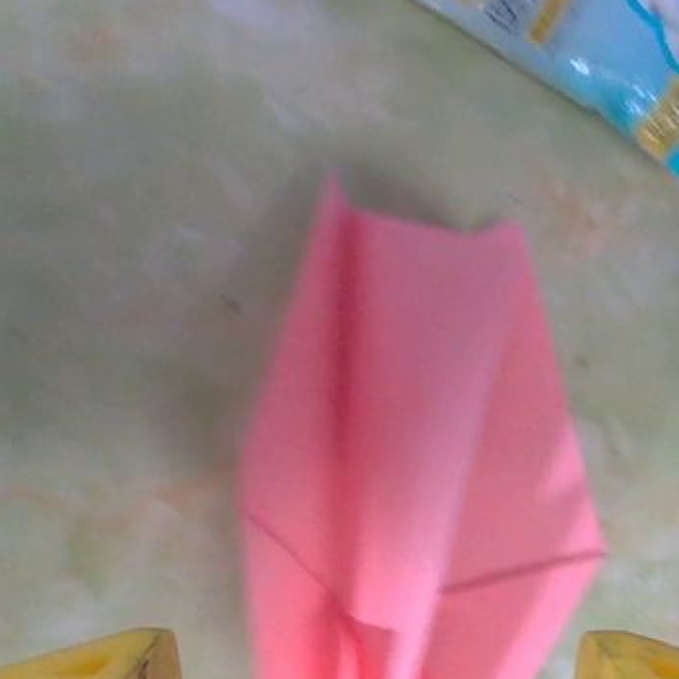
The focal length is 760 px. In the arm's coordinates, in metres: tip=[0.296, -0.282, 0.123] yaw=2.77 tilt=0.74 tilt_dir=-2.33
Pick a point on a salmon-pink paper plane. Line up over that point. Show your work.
Salmon-pink paper plane: pixel (421, 538)
Where the gripper would land: (242, 562)
Gap right in the picture ~ 0.043 m
Gap up in the picture ~ 0.007 m
Picture right, in the arm's axes = (cos(yaw), sin(yaw)) = (cos(2.77), sin(2.77)) = (-0.932, 0.363)
Picture up, in the arm's axes = (-sin(yaw), cos(yaw)) = (-0.363, -0.932)
Move = gap right * picture right + gap up * picture up = 0.043 * (-0.932, 0.363) + 0.007 * (-0.363, -0.932) = (-0.043, 0.009) m
New position = tip + move = (0.296, -0.282) + (-0.043, 0.009) = (0.253, -0.273) m
Distance to move = sqrt((-0.043)**2 + 0.009**2) = 0.044 m
Lined up before the move (within 0.02 m)? 0.044 >= 0.02, so no
